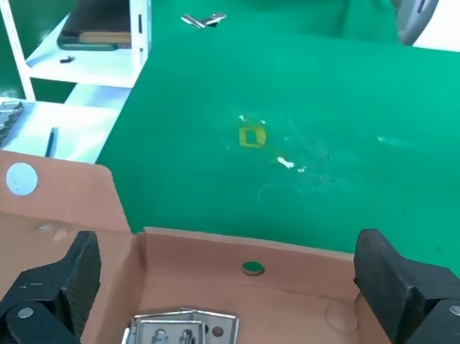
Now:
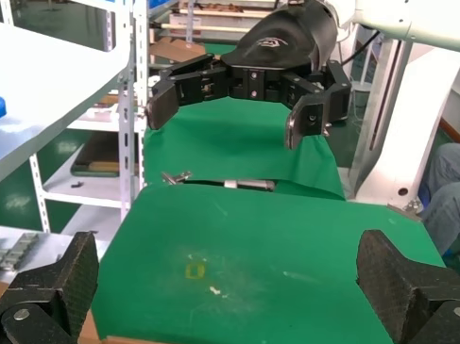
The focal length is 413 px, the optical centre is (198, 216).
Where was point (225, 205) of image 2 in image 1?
[278, 53]
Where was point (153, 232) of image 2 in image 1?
[185, 87]
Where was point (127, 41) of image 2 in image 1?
out of view
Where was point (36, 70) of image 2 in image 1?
out of view
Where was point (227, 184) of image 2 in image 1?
hidden
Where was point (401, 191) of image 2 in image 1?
hidden
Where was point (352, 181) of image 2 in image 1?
hidden
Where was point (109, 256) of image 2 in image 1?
[126, 119]
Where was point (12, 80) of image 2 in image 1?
out of view
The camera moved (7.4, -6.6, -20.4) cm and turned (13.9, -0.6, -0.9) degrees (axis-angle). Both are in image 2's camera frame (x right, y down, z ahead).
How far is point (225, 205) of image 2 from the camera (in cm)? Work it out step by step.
In image 1: (278, 53)
Lens distortion: small
Without the rotation = (278, 53) rotated by (-13.9, 0.6, 0.9) degrees = (279, 162)
Disparity in x = 279 - 225 = 54 px
Pixels from centre = 279 - 198 = 81 px
Depth = (focal length · move right - pixels from centre · move ahead) / disparity = (413 · 7.4 - 81 · (-20.4)) / 54 = (3056.2 - (-1652.4)) / 54 = 4708.6 / 54 = 87.2 cm
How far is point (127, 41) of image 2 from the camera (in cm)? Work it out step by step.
In image 1: out of view, so can't triangulate
Depth ≈ 74.3 cm
